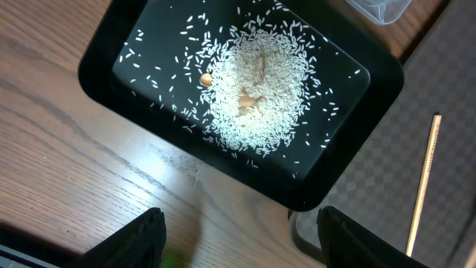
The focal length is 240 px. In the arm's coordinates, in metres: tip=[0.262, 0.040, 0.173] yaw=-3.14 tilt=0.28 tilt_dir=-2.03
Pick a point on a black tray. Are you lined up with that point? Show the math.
Black tray: at (347, 52)
Where the gripper would land: (218, 131)
Error right in the picture ≈ 0.143 m
Error up in the picture ≈ 0.088 m
Picture right, in the arm's axes = (cos(yaw), sin(yaw)) = (cos(-3.14), sin(-3.14)) = (-1.000, -0.002)
Picture up, in the arm's axes = (-sin(yaw), cos(yaw)) = (0.002, -1.000)
Move = error right · picture right + error up · picture up = 0.143 · (-1.000, -0.002) + 0.088 · (0.002, -1.000) = (-0.143, -0.088) m
Goal = tip + move = (0.262, 0.040) + (-0.143, -0.088) = (0.119, -0.048) m
Length of the move = √((-0.143)² + (-0.088)²) = 0.168 m
Lined up (within 0.02 m)? 0.168 ≥ 0.02, so no
